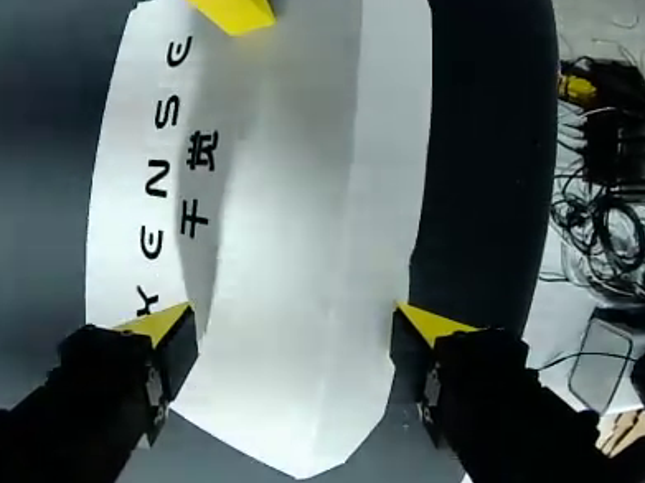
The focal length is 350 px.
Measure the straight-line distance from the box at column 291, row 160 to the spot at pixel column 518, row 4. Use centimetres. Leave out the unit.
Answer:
18.3
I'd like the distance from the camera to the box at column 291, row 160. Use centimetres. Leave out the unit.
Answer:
9.4
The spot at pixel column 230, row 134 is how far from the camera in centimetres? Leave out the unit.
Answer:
10.4
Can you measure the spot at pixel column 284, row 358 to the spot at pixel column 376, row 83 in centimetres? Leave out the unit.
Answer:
8.4
